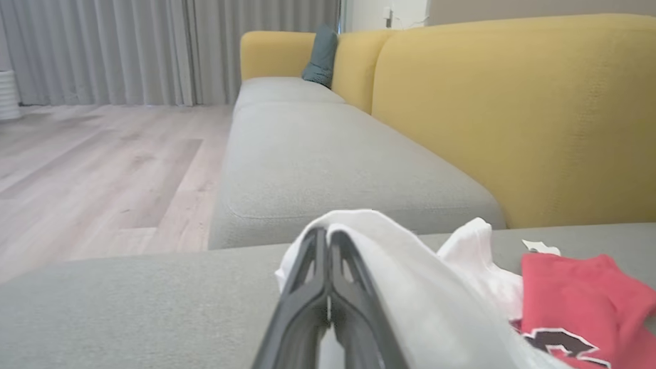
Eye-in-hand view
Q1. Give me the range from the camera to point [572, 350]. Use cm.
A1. About 23.8 centimetres.

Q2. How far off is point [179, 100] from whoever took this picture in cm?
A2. Roughly 346.1 centimetres.

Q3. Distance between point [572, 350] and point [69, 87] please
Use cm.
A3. roughly 409.2 centimetres

